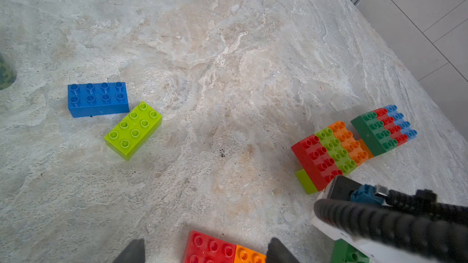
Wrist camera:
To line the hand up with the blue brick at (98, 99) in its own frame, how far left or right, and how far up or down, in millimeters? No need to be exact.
124 left and 20 up
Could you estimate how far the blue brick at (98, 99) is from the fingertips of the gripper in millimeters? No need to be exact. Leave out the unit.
201
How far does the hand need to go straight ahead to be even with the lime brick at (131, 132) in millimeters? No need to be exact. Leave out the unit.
129
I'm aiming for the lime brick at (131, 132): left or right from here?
left
